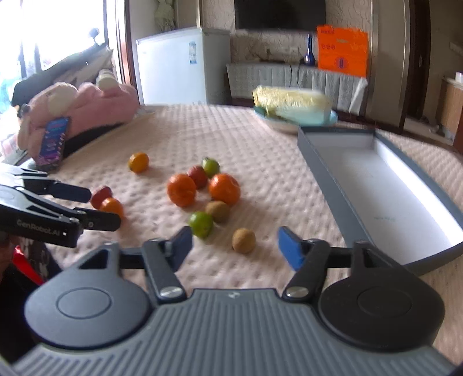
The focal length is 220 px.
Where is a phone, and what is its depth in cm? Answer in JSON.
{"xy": [53, 142], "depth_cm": 37.2}
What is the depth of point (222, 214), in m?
0.228
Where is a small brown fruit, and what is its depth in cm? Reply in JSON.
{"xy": [244, 240], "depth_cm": 19.3}
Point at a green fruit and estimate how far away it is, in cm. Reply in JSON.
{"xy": [200, 224], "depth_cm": 21.0}
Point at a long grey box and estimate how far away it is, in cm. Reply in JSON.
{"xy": [327, 184], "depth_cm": 24.7}
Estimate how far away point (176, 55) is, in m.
1.666
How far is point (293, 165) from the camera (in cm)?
33.8
